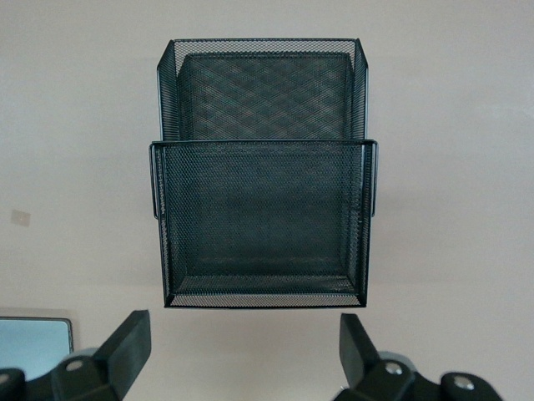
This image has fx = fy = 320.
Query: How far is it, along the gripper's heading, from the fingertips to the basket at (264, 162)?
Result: I'd say 35.8 centimetres.
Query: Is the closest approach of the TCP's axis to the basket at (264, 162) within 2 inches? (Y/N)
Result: N.
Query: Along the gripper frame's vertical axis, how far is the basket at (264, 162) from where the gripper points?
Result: It's 8.1 centimetres up in the gripper's frame.
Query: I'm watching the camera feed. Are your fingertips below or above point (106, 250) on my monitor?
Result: In the picture, the fingertips are below point (106, 250).
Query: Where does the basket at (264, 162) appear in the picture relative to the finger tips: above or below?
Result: The basket at (264, 162) appears above the finger tips in the picture.
